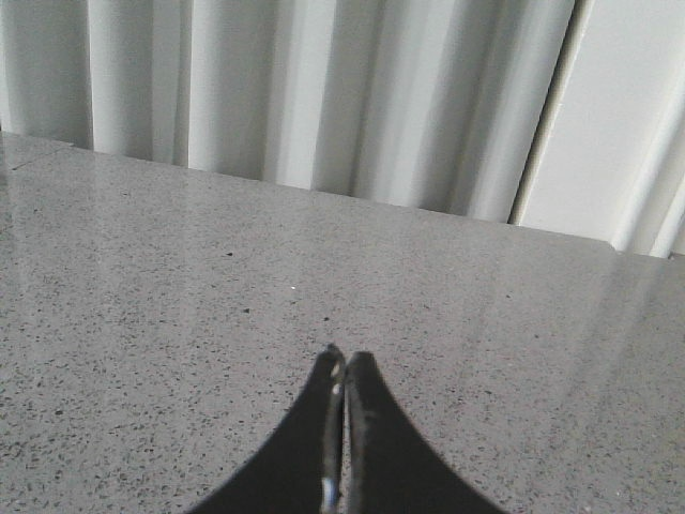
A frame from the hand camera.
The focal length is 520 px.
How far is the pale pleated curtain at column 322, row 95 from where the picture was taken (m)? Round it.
Close to 0.62 m.
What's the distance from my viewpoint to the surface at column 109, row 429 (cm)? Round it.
27 cm, roughly.
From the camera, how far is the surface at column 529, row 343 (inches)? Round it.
Roughly 16 in.
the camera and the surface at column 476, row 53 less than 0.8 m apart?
Yes
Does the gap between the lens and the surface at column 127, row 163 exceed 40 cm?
Yes
